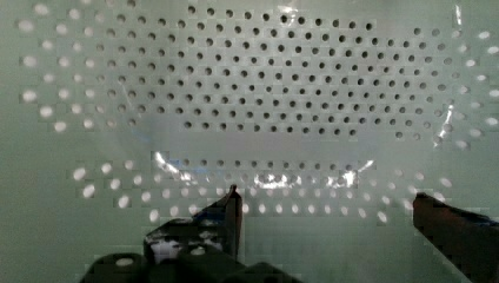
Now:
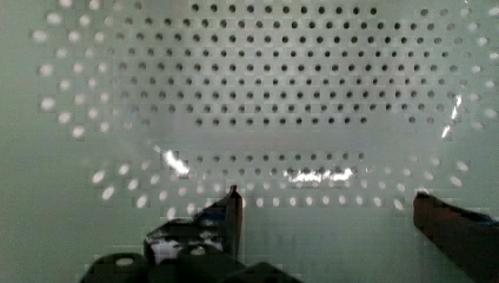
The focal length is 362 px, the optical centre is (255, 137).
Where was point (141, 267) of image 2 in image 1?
on the gripper
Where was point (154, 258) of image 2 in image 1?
on the gripper
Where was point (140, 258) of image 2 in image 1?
on the gripper
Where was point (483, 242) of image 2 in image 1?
on the gripper
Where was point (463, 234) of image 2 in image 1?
on the gripper
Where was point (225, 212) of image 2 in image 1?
on the gripper
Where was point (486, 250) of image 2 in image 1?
on the gripper
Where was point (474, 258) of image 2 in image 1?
on the gripper
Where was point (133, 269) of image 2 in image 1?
on the gripper
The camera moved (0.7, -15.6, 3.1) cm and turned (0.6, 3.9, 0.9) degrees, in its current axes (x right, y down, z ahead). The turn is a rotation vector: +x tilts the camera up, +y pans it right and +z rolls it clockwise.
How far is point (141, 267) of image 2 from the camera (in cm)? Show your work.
In image 1: it moves with the camera, so can't triangulate
Estimated depth ≈ 9.5 cm
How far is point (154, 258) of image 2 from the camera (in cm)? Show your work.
In image 1: it moves with the camera, so can't triangulate
Estimated depth ≈ 10.7 cm
